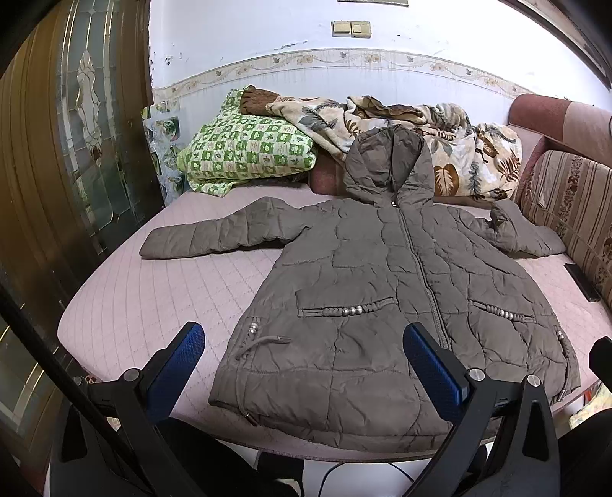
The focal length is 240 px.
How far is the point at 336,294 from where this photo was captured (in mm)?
327

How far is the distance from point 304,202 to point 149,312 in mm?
531

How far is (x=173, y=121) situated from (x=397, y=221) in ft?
3.445

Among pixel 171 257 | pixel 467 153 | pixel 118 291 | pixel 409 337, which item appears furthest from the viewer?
pixel 467 153

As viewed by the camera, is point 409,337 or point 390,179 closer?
point 409,337

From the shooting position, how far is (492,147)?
643mm

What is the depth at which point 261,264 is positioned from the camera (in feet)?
1.464

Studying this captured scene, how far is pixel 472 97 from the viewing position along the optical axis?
2.281 ft

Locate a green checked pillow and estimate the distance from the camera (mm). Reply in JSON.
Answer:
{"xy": [249, 153], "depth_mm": 696}

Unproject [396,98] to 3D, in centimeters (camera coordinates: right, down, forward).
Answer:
(39.9, -68.4, 80.1)

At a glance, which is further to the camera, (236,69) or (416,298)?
(236,69)

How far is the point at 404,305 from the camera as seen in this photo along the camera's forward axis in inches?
11.81

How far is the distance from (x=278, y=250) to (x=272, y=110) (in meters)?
0.533

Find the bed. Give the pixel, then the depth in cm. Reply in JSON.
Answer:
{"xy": [153, 306], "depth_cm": 35.1}

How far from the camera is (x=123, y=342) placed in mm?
281

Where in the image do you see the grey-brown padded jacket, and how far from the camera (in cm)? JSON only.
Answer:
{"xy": [367, 306], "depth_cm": 30.6}

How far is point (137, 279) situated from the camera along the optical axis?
1.362 ft

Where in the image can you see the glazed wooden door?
[77, 153]

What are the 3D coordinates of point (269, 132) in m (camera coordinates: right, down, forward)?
(-0.113, -0.392, 0.674)

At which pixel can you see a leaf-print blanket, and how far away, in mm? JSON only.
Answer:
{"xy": [451, 153], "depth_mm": 644}

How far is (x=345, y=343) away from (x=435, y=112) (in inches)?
36.25

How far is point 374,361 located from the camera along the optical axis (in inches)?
9.28
